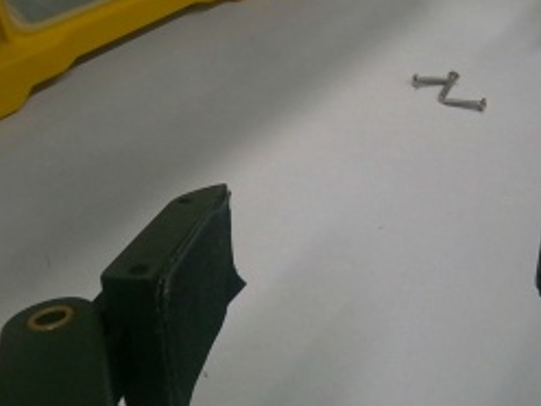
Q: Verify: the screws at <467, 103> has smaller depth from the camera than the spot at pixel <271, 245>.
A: No.
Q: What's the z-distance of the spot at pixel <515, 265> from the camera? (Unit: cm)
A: 19.6cm from the camera.
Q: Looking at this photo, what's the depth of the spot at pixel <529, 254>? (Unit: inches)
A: 7.9in, roughly.
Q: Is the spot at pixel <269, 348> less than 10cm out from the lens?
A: No.
